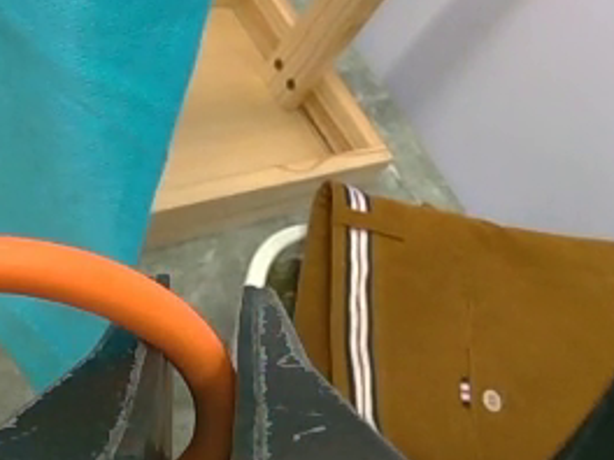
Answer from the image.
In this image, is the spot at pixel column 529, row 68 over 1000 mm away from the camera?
No

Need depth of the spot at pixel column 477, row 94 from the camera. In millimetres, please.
About 872 mm

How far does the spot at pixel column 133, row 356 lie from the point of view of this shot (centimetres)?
About 10.8 cm

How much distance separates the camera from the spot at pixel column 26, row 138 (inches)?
About 9.0 in

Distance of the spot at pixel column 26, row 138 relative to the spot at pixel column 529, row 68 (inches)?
About 26.3 in

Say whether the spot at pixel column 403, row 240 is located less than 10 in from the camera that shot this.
No

